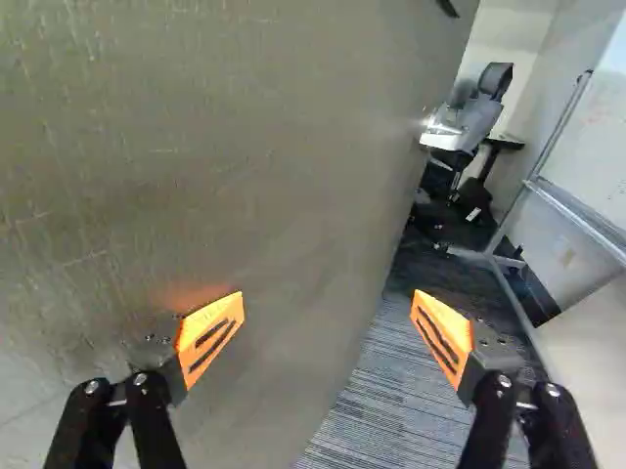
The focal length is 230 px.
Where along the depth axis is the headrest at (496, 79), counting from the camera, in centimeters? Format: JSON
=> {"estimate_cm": 140.6}
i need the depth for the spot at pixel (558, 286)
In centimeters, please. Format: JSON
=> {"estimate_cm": 135.3}
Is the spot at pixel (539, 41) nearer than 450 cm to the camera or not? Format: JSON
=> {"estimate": true}
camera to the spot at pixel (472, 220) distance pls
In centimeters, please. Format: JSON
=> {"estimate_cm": 234.7}
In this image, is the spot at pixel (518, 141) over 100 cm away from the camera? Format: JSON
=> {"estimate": true}
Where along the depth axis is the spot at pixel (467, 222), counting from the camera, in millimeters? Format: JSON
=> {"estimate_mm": 2334}
